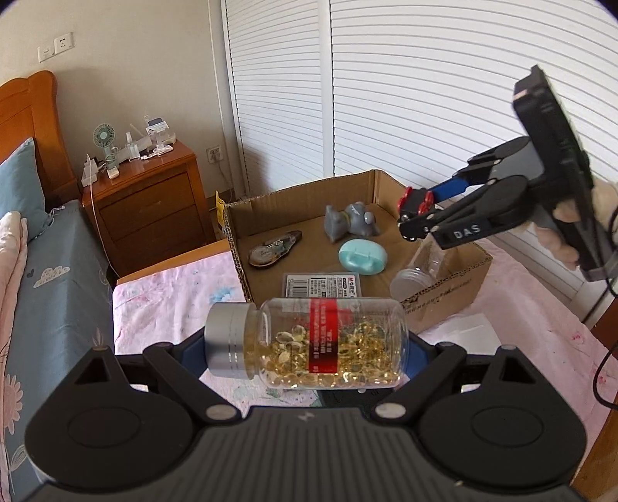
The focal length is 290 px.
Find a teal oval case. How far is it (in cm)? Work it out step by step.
Position in the image: (363, 256)
Opposite edges: (339, 249), (386, 263)
Size in the image = sqrt((386 - 339)^2 + (263 - 249)^2) = 49 px
Actual size ≈ 5.8 cm
Distance = focal length * actual size / size in the image = 290 * 5.8 / 49 = 34.3 cm
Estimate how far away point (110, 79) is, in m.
0.871
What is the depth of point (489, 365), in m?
0.078
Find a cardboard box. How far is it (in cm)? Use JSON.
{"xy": [256, 220], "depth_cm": 41.4}
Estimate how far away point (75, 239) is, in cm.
66.5
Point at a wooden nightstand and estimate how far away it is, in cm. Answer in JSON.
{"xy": [151, 211], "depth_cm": 99.0}
